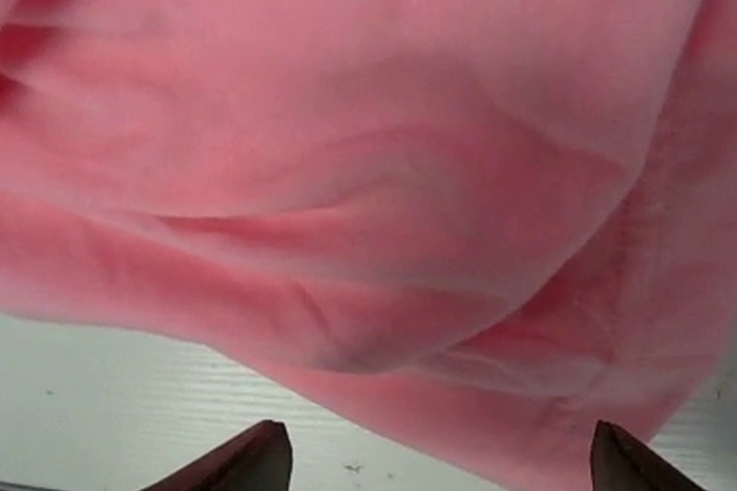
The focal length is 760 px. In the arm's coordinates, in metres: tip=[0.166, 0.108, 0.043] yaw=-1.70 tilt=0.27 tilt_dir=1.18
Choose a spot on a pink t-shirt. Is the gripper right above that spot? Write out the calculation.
Pink t-shirt: at (414, 145)
Spot straight below the gripper: (475, 345)
Gap right in the image ≈ -0.013 m
Gap up in the image ≈ 0.046 m
Image right, in the arm's axes = (cos(yaw), sin(yaw)) = (cos(-1.70), sin(-1.70)) = (-0.129, -0.992)
Image up, in the arm's axes = (-sin(yaw), cos(yaw)) = (0.992, -0.129)
Move = gap right * image right + gap up * image up = -0.013 * (-0.129, -0.992) + 0.046 * (0.992, -0.129) = (0.047, 0.007) m
Target = tip + move = (0.166, 0.108) + (0.047, 0.007) = (0.213, 0.115) m
Length of the move = sqrt(0.047^2 + 0.007^2) = 0.048 m
Lined up (within 0.02 m)? 0.048 >= 0.02, so no
